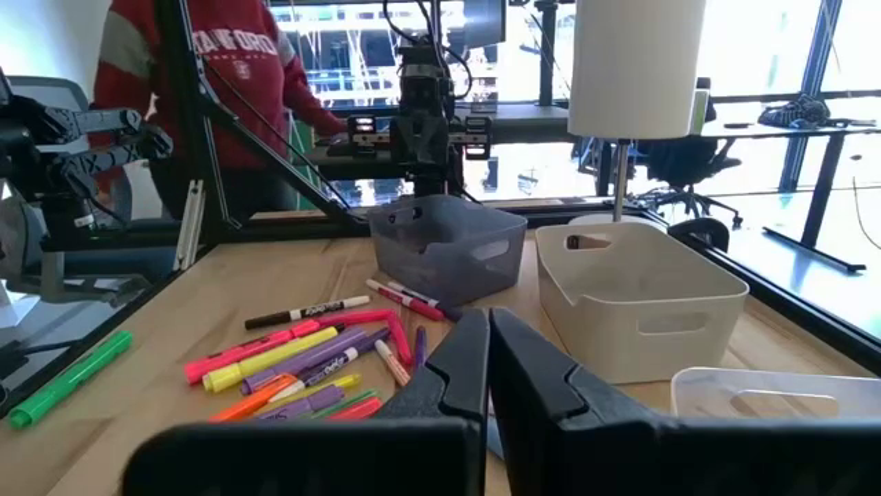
Which side of the frame, left or right, would you cut away to lose the green marker at (35, 407) while keeping the red marker at (264, 343)?
Answer: left
Relative to the orange marker at (249, 405), is the camera's pointing error a leftward one?
Answer: no
If this picture were rotated 180 degrees, would the green marker at (35, 407) end up to the right or left of the orange marker at (249, 405)?
Answer: right
From the viewpoint of someone looking out from the camera, is the red marker at (264, 343) on their left or right?
Answer: left
